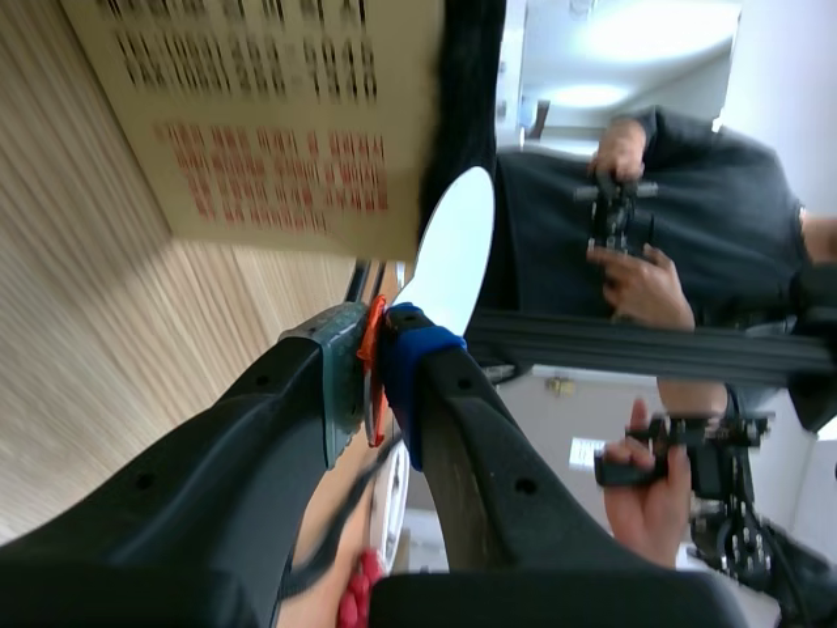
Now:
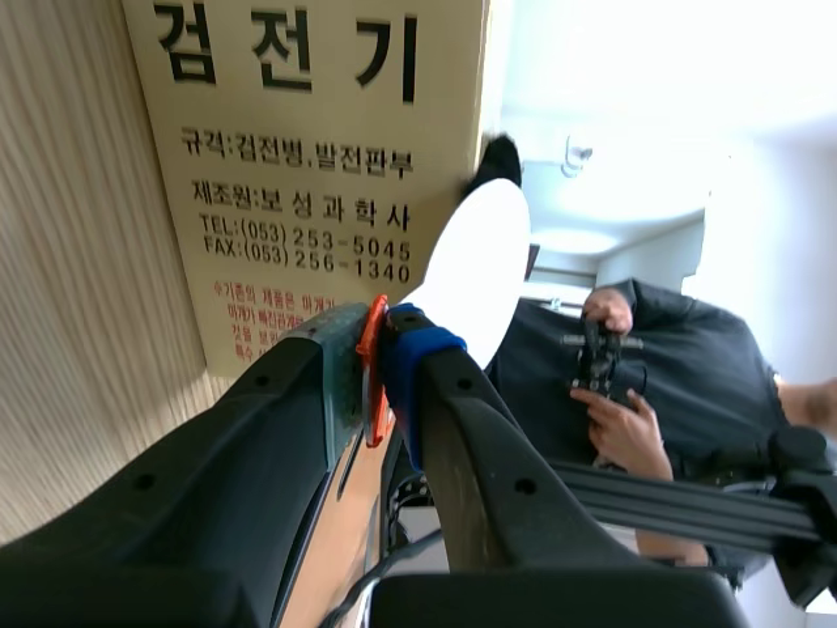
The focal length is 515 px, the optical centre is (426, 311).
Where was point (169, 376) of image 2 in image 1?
[129, 243]
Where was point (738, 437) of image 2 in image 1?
[759, 280]
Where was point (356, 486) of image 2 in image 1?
hidden
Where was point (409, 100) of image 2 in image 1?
out of view
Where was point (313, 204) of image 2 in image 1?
[244, 1]
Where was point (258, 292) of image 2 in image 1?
[205, 132]
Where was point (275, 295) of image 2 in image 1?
[225, 133]
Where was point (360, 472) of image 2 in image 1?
hidden
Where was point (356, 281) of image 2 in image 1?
[314, 100]
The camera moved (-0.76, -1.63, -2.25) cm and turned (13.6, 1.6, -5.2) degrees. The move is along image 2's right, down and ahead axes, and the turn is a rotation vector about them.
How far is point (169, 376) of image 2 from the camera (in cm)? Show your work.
Same point in image 1: (129, 243)
Lens distortion: small
With the camera's turn undone = (129, 243) rotated by (-13.6, -1.6, 5.2) degrees = (114, 338)
Disparity in x = 114 - 169 = -55 px
Pixels from centre = 114 - 426 = -312 px
Depth = (focal length * move right - pixels from centre * move ahead) / disparity = (515 * (-0.76) - (-312) * (-2.25)) / (-55) = (-391.4 - 702) / (-55) = -1093.4 / (-55) = 19.9 cm
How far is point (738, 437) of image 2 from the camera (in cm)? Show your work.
Same point in image 1: (759, 280)
Lens distortion: small
With the camera's turn undone = (759, 280) rotated by (-13.6, -1.6, 5.2) degrees = (741, 433)
Disparity in y = 433 - 437 = -4 px, too small to triangulate
Depth by eye ~ 92.9 cm
